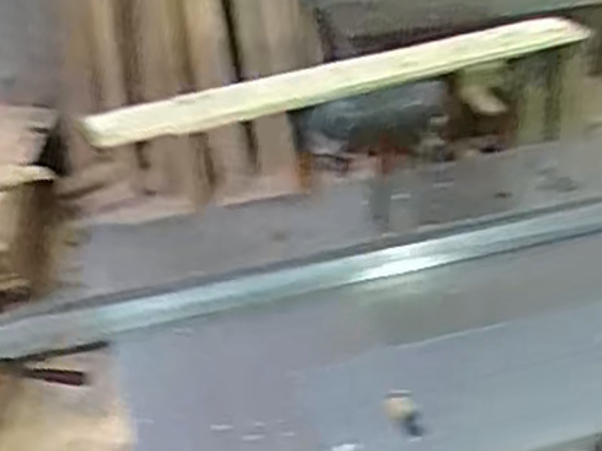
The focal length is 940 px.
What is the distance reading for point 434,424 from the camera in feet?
3.22

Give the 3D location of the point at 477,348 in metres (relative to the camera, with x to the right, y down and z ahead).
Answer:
(0.195, 0.136, 1.026)

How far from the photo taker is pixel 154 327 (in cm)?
111.7

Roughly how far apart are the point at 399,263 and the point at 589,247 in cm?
24.6

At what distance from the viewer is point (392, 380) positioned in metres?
1.01

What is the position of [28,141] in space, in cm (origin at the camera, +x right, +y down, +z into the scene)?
(-72.3, -22.3, 252.9)

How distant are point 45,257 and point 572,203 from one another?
161.1cm

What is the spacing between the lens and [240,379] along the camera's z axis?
109.7 centimetres

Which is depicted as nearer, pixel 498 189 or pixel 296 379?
pixel 296 379

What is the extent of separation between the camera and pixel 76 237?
2.42 m

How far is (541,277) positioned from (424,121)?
1.969 feet

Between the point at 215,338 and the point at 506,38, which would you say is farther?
the point at 506,38

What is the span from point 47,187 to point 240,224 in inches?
45.37

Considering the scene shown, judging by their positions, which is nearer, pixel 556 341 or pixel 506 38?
pixel 556 341

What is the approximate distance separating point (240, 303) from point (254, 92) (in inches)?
21.52

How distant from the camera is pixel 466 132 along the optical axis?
1.76m

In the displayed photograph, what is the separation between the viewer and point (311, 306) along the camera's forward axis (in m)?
1.17

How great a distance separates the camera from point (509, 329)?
1061 mm

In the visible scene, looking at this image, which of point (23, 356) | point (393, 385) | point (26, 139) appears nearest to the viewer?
point (393, 385)

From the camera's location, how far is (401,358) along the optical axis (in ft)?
3.39

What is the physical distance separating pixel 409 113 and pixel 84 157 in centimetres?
150.1

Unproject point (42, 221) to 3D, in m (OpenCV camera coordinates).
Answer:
(-0.688, -0.012, 2.539)

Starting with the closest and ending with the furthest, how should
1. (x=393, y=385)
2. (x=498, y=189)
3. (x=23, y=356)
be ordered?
(x=393, y=385) → (x=23, y=356) → (x=498, y=189)
